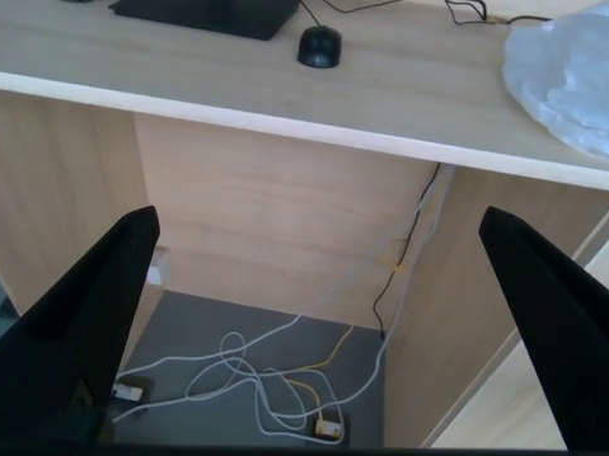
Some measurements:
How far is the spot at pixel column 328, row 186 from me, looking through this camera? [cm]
About 100 centimeters.

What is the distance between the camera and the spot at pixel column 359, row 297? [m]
About 1.26 meters.

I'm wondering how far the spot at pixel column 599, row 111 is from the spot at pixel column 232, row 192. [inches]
About 31 inches.

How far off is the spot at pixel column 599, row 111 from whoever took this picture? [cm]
About 40 centimeters.

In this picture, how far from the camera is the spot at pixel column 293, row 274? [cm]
About 122 centimeters.

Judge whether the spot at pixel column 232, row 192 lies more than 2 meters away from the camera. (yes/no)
No.

